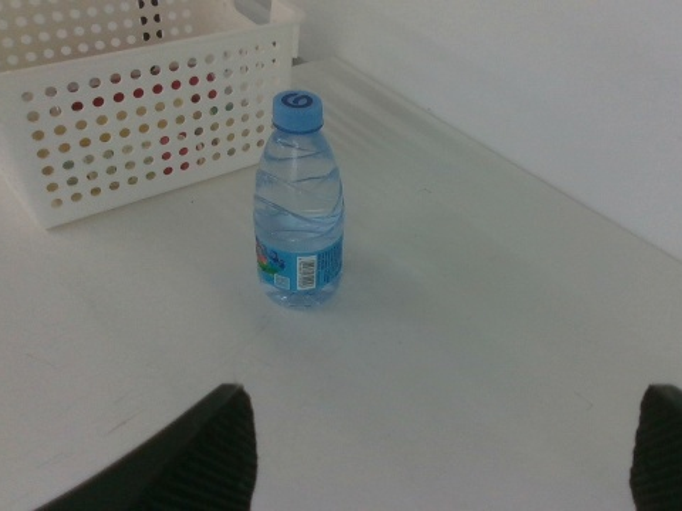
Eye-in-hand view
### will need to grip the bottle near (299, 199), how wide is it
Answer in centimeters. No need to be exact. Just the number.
6

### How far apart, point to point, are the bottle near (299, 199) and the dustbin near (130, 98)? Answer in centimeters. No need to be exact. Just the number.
18

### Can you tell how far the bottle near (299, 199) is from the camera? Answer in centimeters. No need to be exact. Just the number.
43

